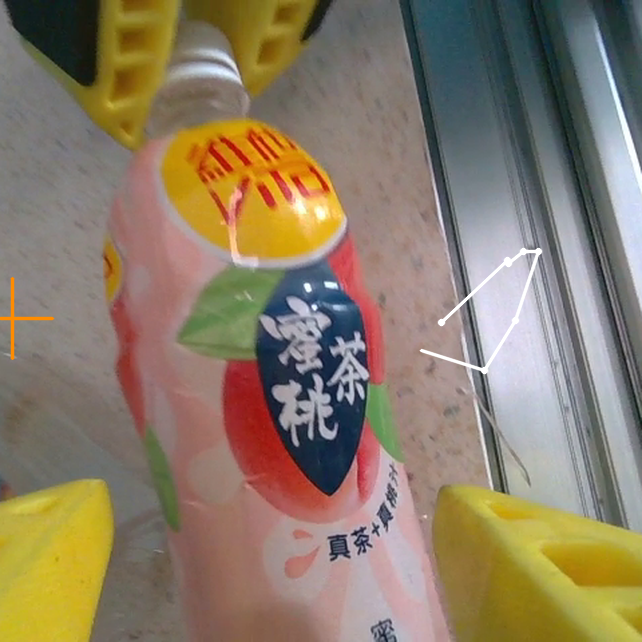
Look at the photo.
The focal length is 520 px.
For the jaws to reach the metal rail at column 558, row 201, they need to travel 9 cm to the right, 3 cm up and 9 cm forward.
